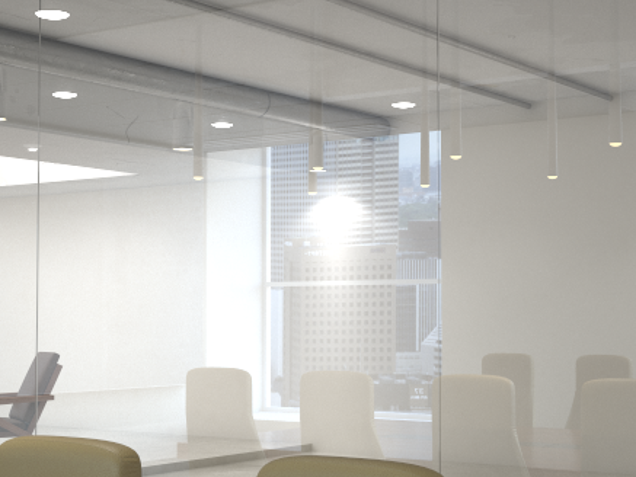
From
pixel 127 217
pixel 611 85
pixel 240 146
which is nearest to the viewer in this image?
pixel 611 85

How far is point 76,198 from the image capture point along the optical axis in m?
5.48

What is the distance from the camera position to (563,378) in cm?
415

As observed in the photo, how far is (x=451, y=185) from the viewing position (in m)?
4.43

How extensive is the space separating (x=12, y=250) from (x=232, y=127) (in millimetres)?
1319

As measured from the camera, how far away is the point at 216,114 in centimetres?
506

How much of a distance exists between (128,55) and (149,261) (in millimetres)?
858

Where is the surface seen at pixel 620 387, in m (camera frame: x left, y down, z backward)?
(-0.95, 0.47, -4.04)

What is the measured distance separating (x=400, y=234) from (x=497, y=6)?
33.5 inches

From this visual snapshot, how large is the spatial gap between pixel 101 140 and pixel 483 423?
2.10 m

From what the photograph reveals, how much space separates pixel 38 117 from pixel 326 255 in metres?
1.66

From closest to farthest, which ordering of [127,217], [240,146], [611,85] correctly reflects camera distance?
1. [611,85]
2. [240,146]
3. [127,217]

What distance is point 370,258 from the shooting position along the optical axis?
181 inches

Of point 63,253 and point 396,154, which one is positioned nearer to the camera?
point 396,154

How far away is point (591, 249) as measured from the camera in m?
4.12

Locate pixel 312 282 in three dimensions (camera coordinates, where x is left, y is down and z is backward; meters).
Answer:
(0.02, 0.16, -4.75)

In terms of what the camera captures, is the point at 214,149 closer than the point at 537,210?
No

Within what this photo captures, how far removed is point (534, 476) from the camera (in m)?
4.19

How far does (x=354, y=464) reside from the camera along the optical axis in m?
2.50

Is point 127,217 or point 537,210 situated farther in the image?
point 127,217

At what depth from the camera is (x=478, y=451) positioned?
432cm

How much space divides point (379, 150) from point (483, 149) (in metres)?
0.42

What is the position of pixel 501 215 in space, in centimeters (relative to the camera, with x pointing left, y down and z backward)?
(-61, -8, -431)
